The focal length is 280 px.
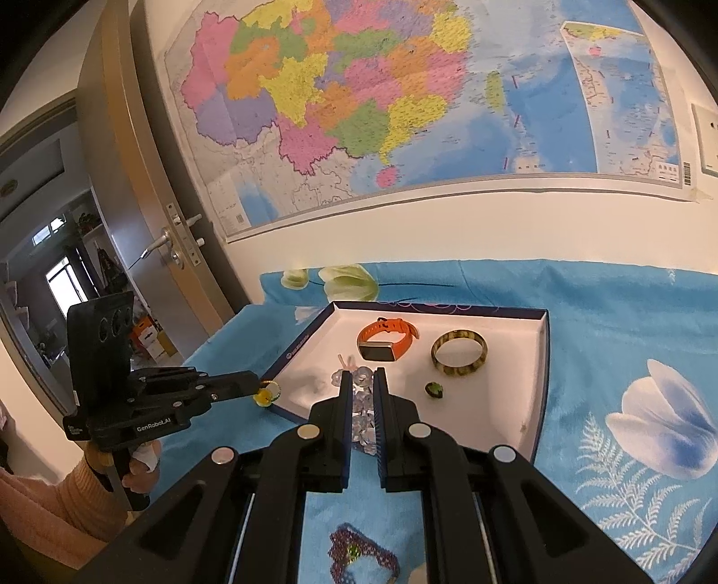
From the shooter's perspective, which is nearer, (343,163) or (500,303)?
(500,303)

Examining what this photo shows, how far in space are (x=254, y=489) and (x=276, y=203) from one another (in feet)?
1.680

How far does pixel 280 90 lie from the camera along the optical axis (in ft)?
1.052

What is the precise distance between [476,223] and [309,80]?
1.043 ft

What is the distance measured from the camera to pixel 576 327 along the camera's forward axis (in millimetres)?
241

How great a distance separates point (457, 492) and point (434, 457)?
0.53 inches

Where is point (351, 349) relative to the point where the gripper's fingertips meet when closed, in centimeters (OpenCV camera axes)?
(-1.3, 1.3, 22.1)

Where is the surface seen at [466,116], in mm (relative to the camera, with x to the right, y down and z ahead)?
(121, -223, 241)

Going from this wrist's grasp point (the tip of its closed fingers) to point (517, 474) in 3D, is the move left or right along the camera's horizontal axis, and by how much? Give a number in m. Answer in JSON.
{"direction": "right", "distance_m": 0.040}

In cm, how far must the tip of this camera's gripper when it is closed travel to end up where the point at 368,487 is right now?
12.8

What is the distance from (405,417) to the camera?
88 mm

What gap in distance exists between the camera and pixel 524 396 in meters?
0.210

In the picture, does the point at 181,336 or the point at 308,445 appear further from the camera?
the point at 181,336

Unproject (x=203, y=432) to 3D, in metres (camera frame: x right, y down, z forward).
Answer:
(-0.210, 0.163, 0.300)

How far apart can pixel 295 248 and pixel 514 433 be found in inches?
19.21

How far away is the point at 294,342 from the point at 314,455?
0.974ft

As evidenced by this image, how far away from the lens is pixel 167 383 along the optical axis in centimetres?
19.3

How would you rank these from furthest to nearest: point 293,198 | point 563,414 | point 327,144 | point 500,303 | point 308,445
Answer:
1. point 293,198
2. point 327,144
3. point 500,303
4. point 563,414
5. point 308,445

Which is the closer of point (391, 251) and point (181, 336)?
point (391, 251)

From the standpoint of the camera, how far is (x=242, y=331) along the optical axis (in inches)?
19.72

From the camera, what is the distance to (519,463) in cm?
5.9

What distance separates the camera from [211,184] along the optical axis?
21.76 inches

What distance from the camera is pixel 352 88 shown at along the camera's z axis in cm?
27.7

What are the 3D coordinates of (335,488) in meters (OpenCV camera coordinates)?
(-0.007, 0.049, 0.065)

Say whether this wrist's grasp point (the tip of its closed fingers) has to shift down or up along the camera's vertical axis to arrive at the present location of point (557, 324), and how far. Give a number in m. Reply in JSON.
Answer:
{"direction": "up", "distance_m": 0.021}

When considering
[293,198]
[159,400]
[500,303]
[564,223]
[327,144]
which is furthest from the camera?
[293,198]

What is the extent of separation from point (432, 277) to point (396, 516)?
0.306m
